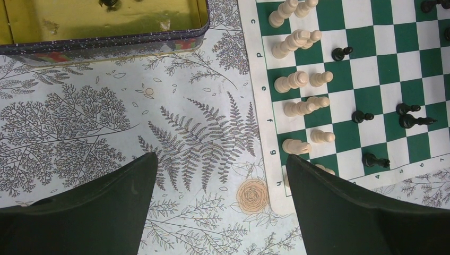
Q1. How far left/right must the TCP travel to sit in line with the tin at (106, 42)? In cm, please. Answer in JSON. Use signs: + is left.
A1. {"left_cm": 9.1}

